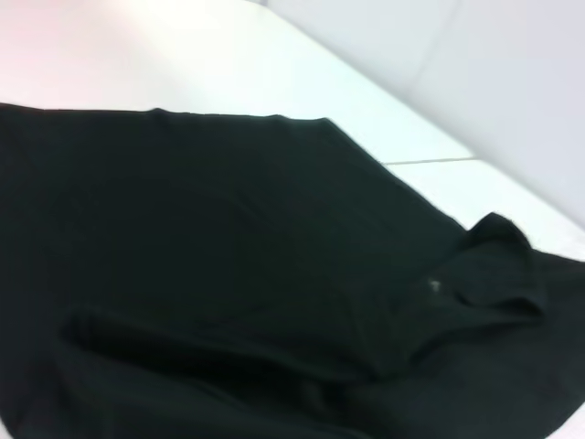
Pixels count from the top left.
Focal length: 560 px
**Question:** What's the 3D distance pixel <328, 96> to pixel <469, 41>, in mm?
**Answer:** 278 mm

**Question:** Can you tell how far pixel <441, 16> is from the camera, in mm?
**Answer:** 960 mm

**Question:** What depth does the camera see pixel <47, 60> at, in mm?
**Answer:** 530 mm

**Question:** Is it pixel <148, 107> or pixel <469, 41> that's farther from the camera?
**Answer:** pixel <469, 41>

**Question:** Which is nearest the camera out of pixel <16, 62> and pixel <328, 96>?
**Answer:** pixel <16, 62>

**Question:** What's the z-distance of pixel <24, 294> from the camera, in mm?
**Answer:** 291 mm

